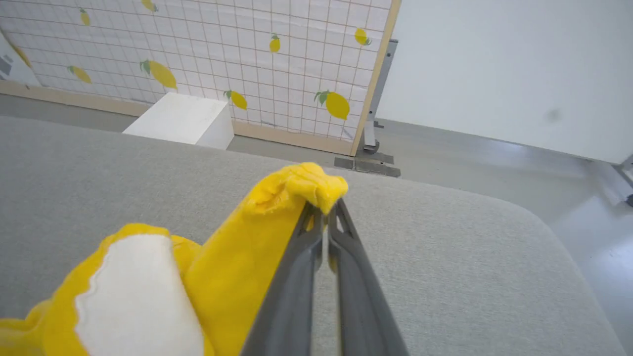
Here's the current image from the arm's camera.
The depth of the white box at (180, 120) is 737 mm.
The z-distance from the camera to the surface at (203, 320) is 123 mm.
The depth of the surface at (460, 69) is 768 mm.
